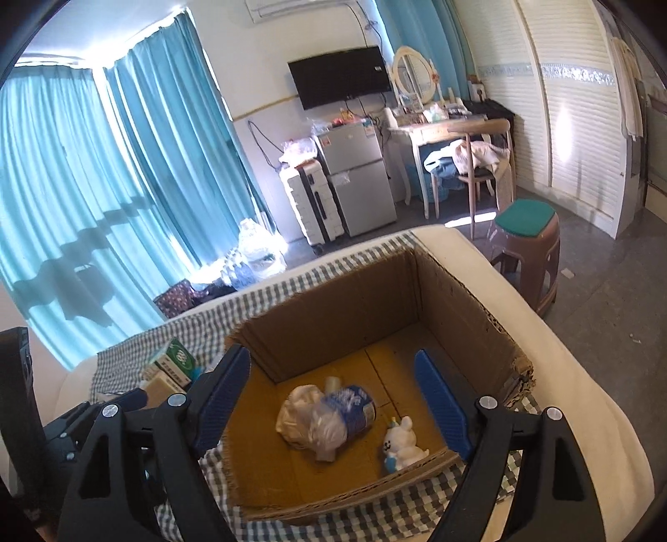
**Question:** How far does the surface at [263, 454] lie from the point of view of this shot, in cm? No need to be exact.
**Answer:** 23 centimetres

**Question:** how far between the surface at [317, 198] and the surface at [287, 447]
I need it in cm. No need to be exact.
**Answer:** 158 centimetres

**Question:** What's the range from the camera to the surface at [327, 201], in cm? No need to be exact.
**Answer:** 170 centimetres

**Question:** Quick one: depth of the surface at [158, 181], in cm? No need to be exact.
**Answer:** 171 centimetres

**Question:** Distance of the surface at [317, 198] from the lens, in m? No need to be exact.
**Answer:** 1.67 metres

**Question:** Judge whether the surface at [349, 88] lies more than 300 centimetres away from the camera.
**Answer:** no

